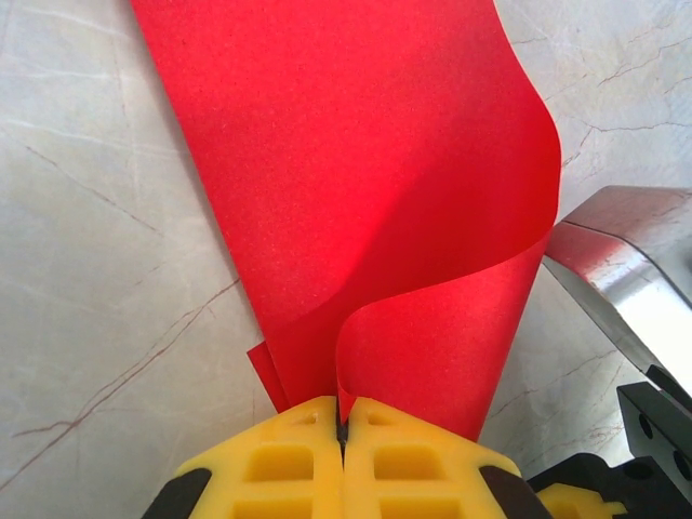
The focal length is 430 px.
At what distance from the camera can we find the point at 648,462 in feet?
0.343

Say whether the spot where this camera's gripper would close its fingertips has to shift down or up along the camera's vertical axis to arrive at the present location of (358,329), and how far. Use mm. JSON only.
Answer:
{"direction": "up", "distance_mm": 20}

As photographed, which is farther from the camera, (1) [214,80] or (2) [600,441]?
(2) [600,441]

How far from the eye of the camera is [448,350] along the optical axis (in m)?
0.105

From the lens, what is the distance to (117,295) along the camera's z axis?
0.236ft

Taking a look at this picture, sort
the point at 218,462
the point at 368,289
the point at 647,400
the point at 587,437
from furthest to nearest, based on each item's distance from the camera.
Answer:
1. the point at 587,437
2. the point at 647,400
3. the point at 368,289
4. the point at 218,462

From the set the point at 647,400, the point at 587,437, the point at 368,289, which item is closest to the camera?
the point at 368,289

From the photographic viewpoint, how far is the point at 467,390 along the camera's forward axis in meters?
0.109

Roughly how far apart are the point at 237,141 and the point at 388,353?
57mm

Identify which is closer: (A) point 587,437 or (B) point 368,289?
(B) point 368,289

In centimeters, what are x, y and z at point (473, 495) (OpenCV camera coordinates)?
(1.8, 3.2, 5.7)

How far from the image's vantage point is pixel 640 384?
0.125 meters

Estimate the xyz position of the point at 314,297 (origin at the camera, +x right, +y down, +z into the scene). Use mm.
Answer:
(-5, 8, 90)

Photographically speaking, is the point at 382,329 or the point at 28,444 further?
the point at 382,329

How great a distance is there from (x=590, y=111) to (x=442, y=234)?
0.280ft

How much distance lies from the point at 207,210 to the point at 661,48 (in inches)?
7.74

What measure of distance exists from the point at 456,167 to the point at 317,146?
0.133 ft

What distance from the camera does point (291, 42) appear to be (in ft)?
0.279

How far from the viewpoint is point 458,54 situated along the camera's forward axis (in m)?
0.109

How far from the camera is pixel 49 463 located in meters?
0.068

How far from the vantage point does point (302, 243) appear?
0.088 m

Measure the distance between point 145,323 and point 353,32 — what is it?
0.242 feet

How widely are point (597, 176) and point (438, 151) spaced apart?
80 mm

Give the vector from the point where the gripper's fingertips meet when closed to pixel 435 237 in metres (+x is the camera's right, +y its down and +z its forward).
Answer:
(0.023, -0.041, 0.014)

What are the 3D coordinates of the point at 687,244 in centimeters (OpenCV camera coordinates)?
(5.2, -0.2, 6.3)

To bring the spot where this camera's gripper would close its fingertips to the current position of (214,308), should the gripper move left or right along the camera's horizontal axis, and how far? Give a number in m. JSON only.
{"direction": "left", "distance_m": 0.025}

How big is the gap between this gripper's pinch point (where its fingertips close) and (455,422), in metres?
0.034
